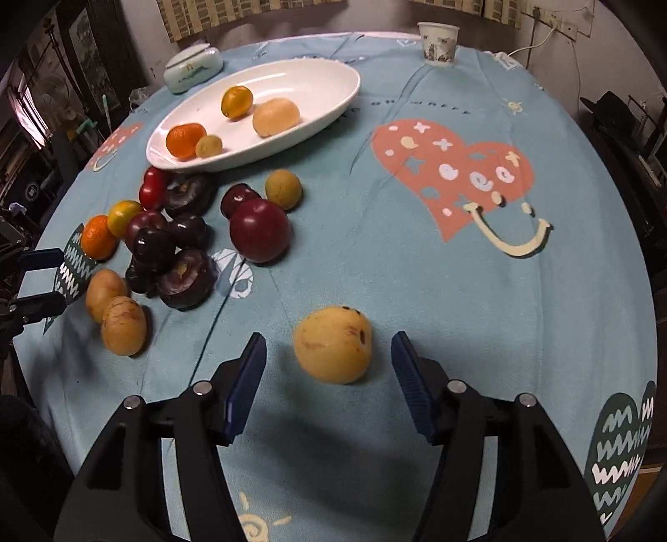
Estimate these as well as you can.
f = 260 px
Operator: Can you estimate how wide the tan round fruit at pixel (332, 339) actually is (centimetres)? Number only.
Robot: 3.5
